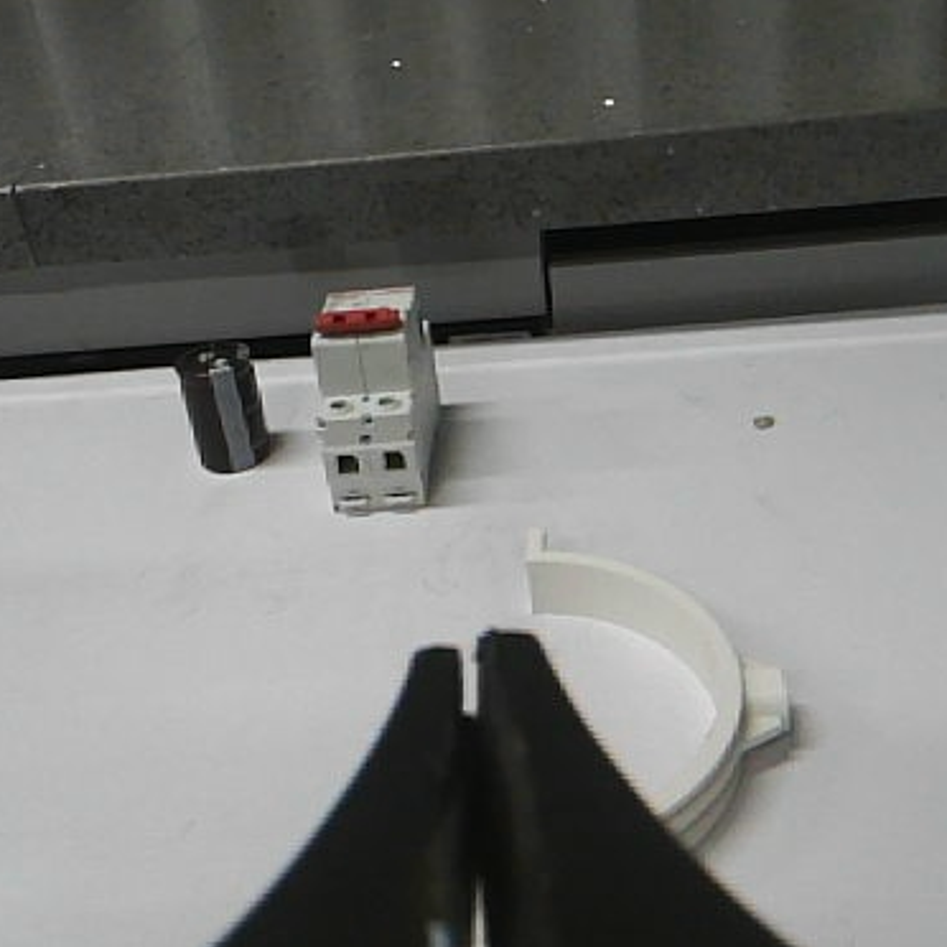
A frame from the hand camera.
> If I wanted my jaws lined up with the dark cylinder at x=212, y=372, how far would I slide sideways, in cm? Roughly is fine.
left 10
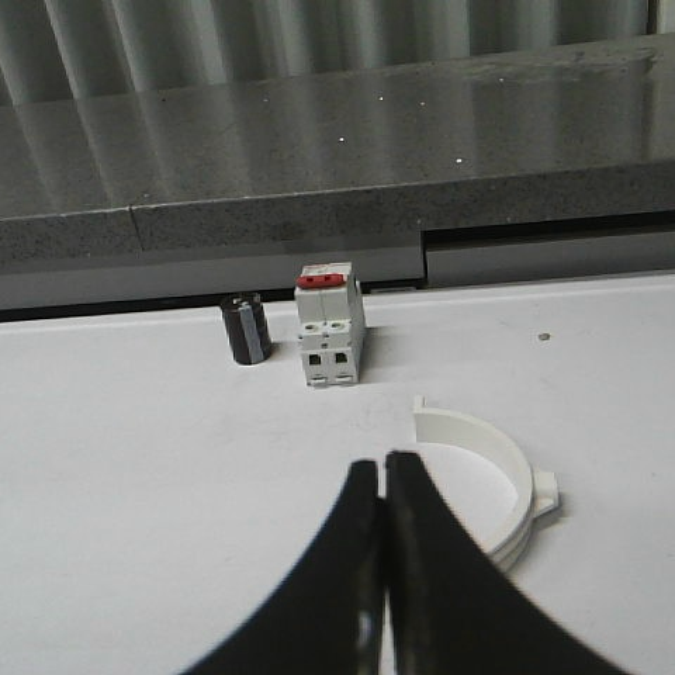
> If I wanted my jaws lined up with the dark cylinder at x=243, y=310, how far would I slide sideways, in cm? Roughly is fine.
left 10
